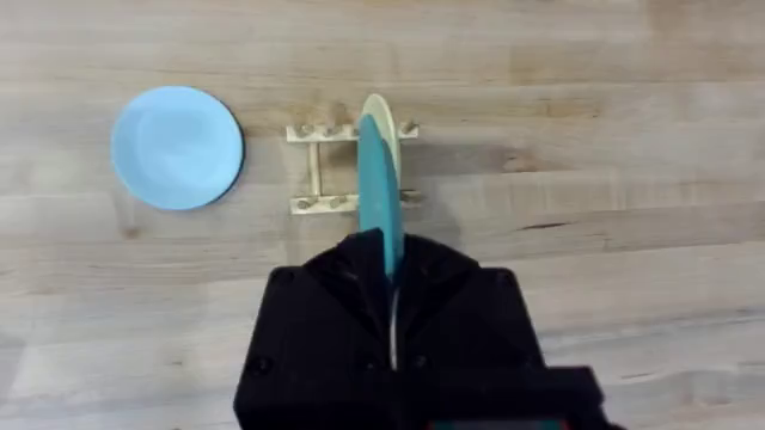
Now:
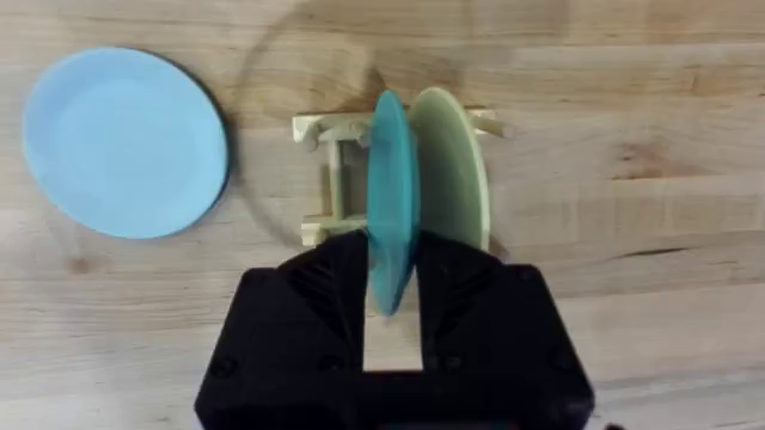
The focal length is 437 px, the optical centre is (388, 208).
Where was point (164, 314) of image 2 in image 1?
[187, 271]
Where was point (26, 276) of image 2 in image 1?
[93, 240]
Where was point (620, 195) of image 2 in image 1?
[512, 183]
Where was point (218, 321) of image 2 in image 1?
[226, 278]
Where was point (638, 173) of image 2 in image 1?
[522, 168]
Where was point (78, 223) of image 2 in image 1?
[135, 202]
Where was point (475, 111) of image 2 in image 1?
[404, 125]
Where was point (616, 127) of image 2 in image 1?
[501, 137]
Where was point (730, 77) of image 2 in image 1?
[571, 105]
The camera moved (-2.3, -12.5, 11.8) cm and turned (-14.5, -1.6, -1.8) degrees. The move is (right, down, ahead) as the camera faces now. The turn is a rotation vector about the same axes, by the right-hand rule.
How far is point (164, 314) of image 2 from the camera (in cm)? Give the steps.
In image 1: (187, 271)
Lens distortion: small
Without the rotation = (187, 271) rotated by (14.5, 1.6, 1.8) degrees = (202, 154)
Disparity in y = 154 - 314 = -160 px
Pixels from centre = 154 - 208 = -54 px
Depth = (focal length · move down - pixels from centre · move ahead) / disparity = (437 · (-12.5) - (-54) · 11.8) / (-160) = (-5462.5 - (-637.2)) / (-160) = -4825.3 / (-160) = 30.2 cm
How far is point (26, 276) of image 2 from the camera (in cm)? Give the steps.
In image 1: (93, 240)
Lens distortion: small
Without the rotation = (93, 240) rotated by (14.5, 1.6, 1.8) degrees = (107, 120)
Disparity in y = 120 - 276 = -156 px
Pixels from centre = 120 - 208 = -88 px
Depth = (focal length · move down - pixels from centre · move ahead) / disparity = (437 · (-12.5) - (-88) · 11.8) / (-156) = (-5462.5 - (-1038.4)) / (-156) = -4424.1 / (-156) = 28.4 cm
